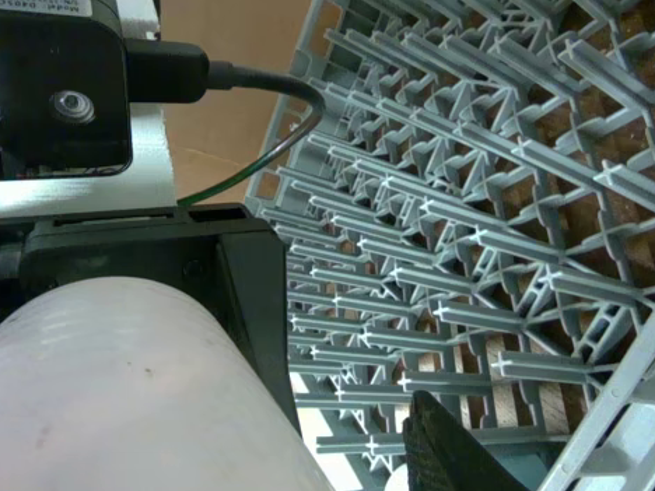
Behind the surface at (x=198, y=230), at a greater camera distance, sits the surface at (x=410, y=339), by 0.235 m.
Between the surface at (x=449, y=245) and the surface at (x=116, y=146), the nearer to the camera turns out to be the surface at (x=116, y=146).
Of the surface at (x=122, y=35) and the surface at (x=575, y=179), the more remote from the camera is the surface at (x=575, y=179).
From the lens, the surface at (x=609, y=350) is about 0.264 m away.
